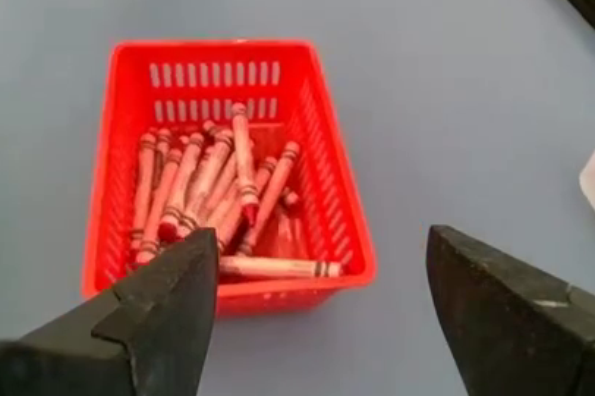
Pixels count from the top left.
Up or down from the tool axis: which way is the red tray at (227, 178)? down
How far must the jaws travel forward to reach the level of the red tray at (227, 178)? 140 mm
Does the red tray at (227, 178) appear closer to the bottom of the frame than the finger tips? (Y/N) N
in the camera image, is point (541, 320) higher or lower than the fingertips lower
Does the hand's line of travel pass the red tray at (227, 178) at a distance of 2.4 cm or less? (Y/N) N
